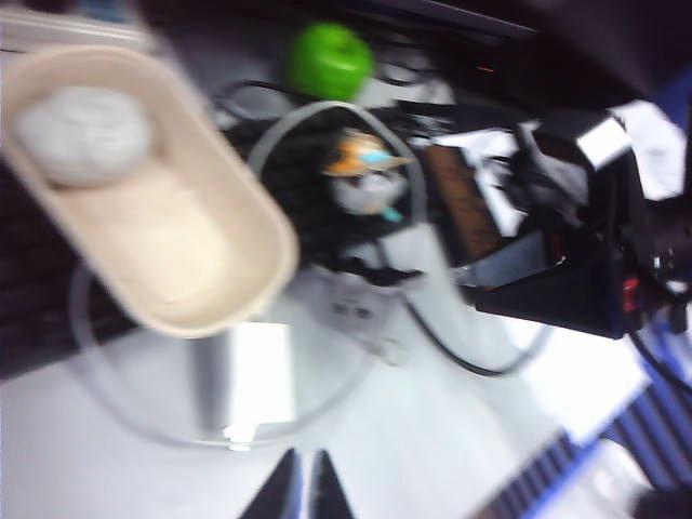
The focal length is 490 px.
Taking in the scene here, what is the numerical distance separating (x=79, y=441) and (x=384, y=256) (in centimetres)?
30.5

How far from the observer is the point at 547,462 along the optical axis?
0.495 meters

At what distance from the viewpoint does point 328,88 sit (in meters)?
0.484

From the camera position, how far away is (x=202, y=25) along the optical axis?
49.0 centimetres

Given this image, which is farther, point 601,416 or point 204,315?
point 601,416

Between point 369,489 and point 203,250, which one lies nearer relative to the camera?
point 203,250

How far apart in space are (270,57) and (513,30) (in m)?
0.299

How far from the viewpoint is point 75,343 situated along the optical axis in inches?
11.34

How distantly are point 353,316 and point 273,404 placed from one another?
0.133 metres

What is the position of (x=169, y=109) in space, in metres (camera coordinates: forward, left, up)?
(0.323, 0.122, 0.099)

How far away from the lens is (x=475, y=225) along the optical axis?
1.823ft

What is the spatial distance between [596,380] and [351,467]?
14.72 inches

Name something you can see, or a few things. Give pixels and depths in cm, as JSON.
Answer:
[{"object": "lunch box", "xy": [207, 276], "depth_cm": 33.4}, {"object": "green apple", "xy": [330, 60], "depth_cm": 47.1}]

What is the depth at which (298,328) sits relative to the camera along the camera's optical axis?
15.93 inches

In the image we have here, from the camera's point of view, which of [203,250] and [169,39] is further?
[169,39]

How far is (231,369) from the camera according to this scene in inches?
12.72

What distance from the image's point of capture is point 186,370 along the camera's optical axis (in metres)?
0.339

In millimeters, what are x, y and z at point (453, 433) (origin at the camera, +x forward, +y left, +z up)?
(443, -88, -155)
